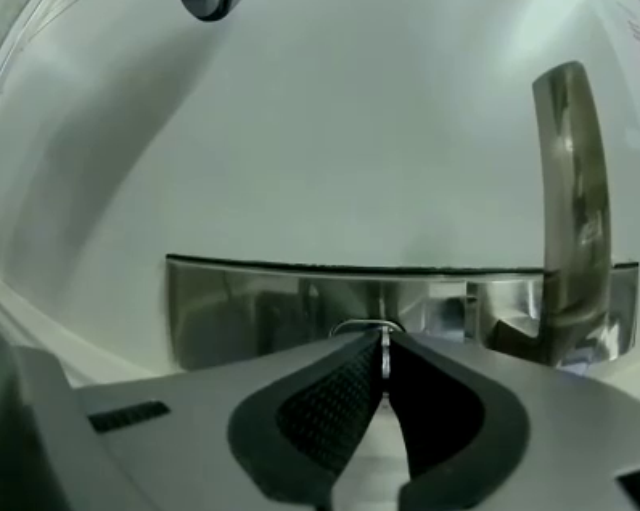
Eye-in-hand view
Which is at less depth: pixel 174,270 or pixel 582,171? pixel 582,171
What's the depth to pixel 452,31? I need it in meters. 0.112 m
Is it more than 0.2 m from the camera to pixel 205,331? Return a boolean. false
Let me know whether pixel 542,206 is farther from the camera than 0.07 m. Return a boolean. true
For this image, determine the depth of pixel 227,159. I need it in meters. 0.147 m
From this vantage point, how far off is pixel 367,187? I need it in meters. 0.129 m
